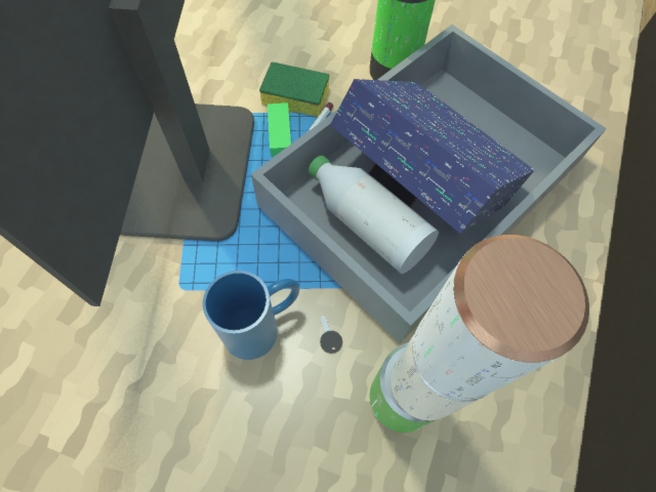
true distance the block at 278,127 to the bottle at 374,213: 219 mm
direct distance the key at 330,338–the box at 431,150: 245 mm
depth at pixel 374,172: 676 mm
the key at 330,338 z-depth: 582 mm
